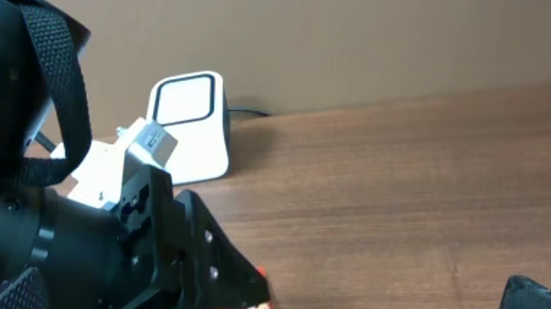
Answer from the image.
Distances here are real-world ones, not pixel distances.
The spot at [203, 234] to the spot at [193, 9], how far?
Straight line: 416 mm.
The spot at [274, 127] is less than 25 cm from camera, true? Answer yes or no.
No
